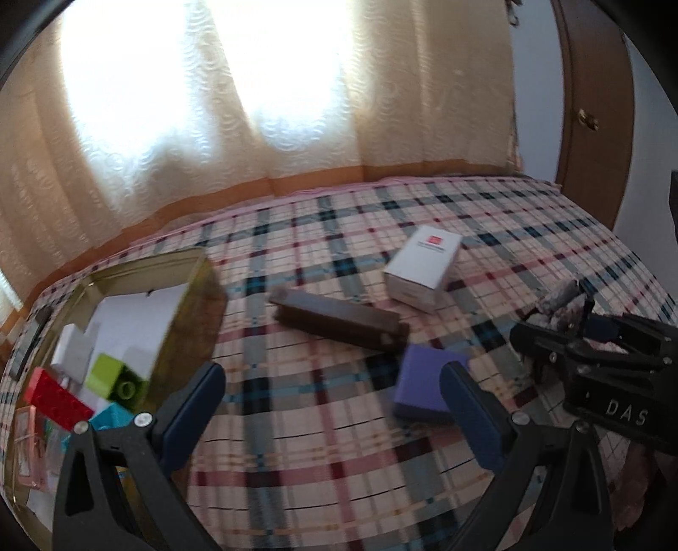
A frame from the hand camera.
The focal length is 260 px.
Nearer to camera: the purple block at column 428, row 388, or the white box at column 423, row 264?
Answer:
The purple block
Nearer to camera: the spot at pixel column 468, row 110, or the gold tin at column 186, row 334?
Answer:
The gold tin at column 186, row 334
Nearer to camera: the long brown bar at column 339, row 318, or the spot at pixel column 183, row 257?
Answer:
The long brown bar at column 339, row 318
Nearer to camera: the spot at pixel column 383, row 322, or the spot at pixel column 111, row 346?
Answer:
The spot at pixel column 383, row 322
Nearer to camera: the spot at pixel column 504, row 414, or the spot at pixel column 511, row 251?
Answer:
The spot at pixel column 504, row 414
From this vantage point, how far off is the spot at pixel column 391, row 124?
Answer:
0.33 meters
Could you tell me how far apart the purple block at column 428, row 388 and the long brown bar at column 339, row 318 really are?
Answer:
0.07 meters
